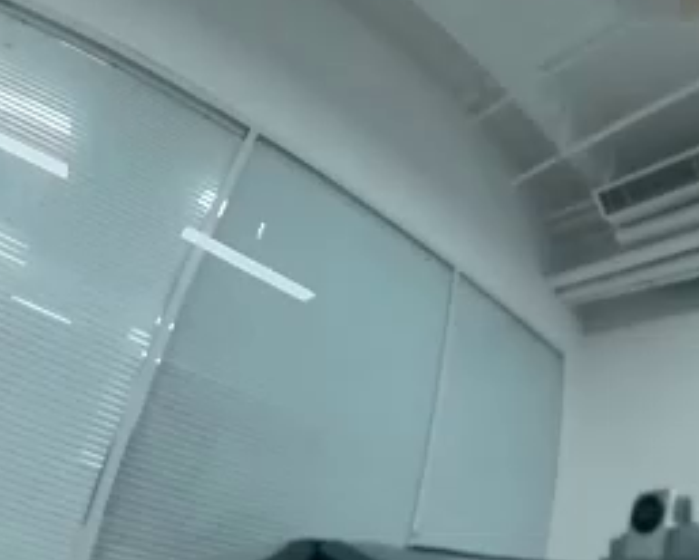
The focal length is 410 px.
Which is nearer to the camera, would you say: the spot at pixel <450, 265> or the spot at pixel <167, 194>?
The spot at pixel <167, 194>.

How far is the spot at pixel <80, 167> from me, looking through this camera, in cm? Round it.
109 cm.

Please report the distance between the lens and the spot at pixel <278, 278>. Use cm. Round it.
140 cm.

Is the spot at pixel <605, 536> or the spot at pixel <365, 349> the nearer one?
The spot at pixel <365, 349>.

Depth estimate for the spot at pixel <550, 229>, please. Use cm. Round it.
291 cm.

